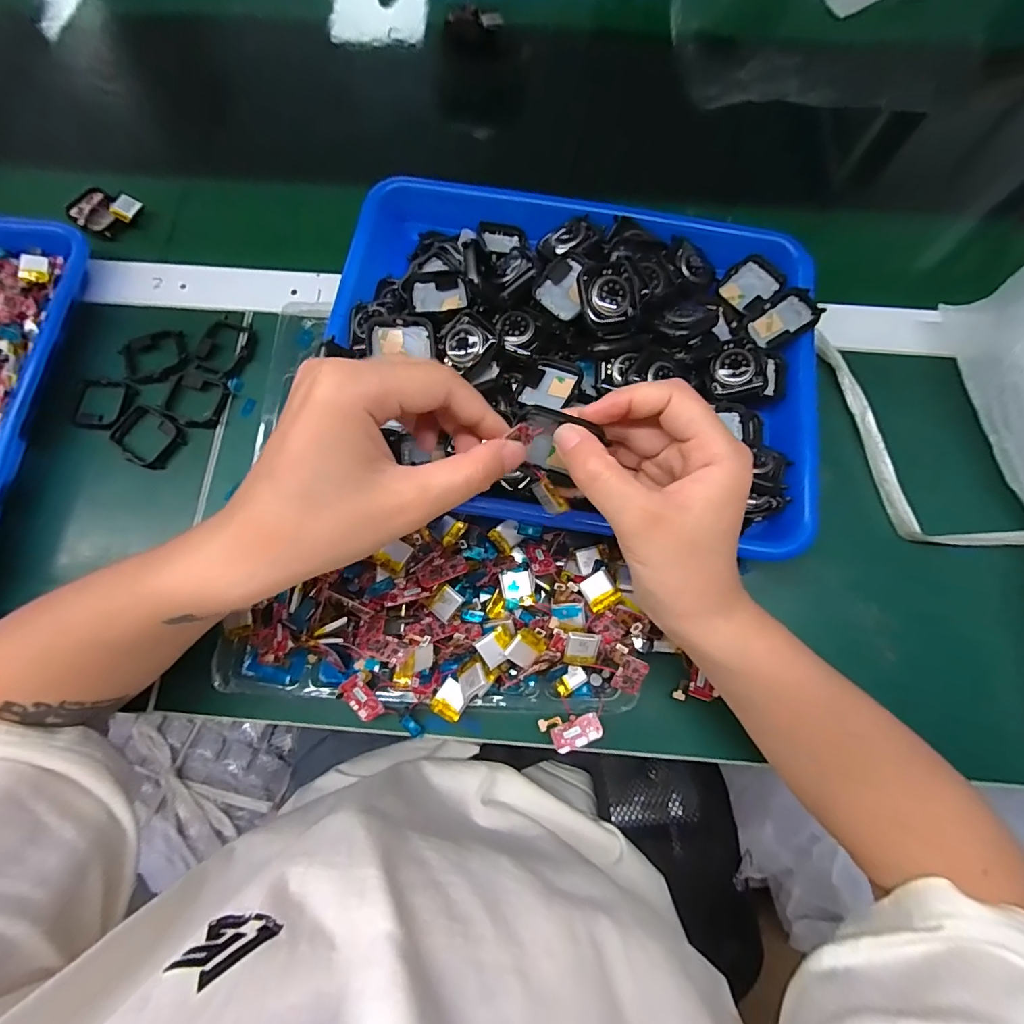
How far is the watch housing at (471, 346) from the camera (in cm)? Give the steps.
Endpoints: (444, 362), (486, 321)
True size ~ 3.8 cm
Apparent size = sqrt((486 - 444)**2 + (362 - 321)**2) = 59 px
Focal length ~ 470 px
Distance from the camera = focal length * true size / apparent size = 470 * 3.8 / 59 = 30.3 cm
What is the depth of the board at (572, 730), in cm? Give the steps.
Endpoints: (551, 740), (601, 724)
True size ~ 3.1 cm
Apparent size = sqrt((601 - 551)**2 + (740 - 724)**2) = 52 px
Distance from the camera = focal length * true size / apparent size = 470 * 3.1 / 52 = 28.0 cm
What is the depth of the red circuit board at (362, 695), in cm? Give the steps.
Endpoints: (348, 677), (374, 719)
True size ~ 2.9 cm
Apparent size = sqrt((374 - 348)**2 + (719 - 677)**2) = 49 px
Distance from the camera = focal length * true size / apparent size = 470 * 2.9 / 49 = 27.8 cm
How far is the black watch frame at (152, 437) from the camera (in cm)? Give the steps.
Endpoints: (121, 417), (171, 458)
True size ~ 4.5 cm
Apparent size = sqrt((171 - 121)**2 + (458 - 417)**2) = 65 px
Distance from the camera = focal length * true size / apparent size = 470 * 4.5 / 65 = 32.5 cm
